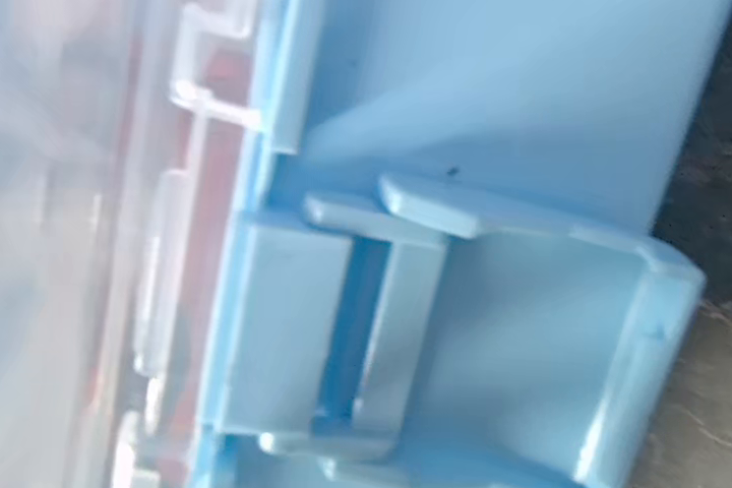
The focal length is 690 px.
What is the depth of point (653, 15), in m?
0.099
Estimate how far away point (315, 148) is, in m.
0.090
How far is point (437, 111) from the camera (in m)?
0.093
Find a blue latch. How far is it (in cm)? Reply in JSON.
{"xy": [456, 332], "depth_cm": 10.0}
